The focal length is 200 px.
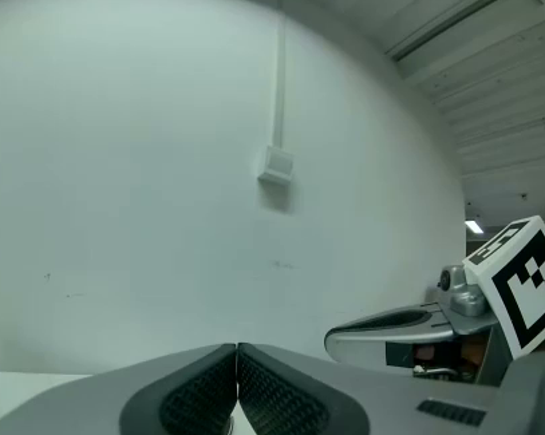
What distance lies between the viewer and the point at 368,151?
2.732 feet

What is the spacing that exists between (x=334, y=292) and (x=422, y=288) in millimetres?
691

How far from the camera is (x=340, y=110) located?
2.595ft

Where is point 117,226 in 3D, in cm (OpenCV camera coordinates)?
(-34.5, 1.2, 37.2)

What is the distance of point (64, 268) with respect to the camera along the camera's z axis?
29.8 cm

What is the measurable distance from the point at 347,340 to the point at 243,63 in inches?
30.89

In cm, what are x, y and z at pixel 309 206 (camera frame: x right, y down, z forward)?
(11.5, -3.4, 63.1)

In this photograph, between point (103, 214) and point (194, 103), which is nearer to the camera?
point (103, 214)

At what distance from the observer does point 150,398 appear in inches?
1.56

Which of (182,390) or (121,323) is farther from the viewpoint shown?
(121,323)

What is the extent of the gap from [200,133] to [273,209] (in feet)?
0.939

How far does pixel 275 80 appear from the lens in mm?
652

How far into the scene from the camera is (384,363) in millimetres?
118

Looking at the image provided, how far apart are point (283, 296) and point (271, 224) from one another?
0.679 ft

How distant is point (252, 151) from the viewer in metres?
0.565

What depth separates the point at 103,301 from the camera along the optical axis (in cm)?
32.9

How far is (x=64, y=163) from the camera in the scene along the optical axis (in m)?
0.328

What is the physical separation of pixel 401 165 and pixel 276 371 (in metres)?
1.146

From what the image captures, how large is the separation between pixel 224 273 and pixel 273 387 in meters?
0.432

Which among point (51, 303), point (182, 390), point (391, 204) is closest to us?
point (182, 390)

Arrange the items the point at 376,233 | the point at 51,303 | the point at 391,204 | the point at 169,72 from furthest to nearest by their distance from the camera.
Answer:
the point at 391,204 > the point at 376,233 > the point at 169,72 > the point at 51,303

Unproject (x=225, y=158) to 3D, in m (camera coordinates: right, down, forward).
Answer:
(-0.121, -0.159, 0.523)
